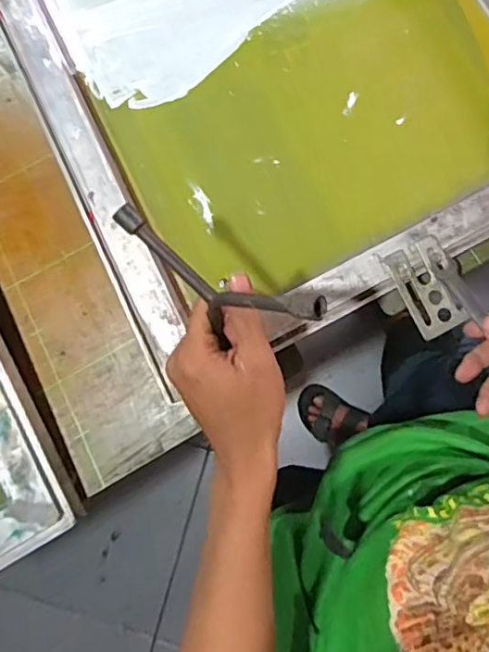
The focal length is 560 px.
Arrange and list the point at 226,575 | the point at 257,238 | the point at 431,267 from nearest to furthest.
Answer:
the point at 226,575
the point at 431,267
the point at 257,238

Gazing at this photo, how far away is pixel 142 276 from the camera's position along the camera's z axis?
1.689 ft

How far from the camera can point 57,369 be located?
1.850ft

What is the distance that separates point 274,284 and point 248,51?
0.238 meters

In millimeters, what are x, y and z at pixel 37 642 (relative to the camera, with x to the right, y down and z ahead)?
(-523, 792, 1790)

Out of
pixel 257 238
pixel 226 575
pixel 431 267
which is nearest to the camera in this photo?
pixel 226 575

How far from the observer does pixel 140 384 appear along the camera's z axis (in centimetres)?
55.4

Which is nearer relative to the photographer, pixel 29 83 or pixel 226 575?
pixel 226 575

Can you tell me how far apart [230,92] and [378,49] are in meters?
0.157

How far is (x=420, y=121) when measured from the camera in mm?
505

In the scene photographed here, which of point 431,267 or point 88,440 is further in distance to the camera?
point 88,440

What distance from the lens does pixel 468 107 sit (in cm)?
49.9

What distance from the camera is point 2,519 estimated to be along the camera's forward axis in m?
0.539

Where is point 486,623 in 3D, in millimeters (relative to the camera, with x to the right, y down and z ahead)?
(129, 149, 318)

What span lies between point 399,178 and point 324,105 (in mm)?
105

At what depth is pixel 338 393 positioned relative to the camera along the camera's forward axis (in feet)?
4.793

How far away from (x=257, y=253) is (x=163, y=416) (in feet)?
0.551

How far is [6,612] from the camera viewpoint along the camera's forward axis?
1.715 m

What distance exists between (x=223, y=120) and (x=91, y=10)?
0.618 feet

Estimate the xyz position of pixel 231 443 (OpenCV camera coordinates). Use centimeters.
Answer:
(-0.6, 7.5, 42.1)

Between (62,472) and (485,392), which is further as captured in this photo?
(62,472)

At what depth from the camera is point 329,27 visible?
0.514 metres

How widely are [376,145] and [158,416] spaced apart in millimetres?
322
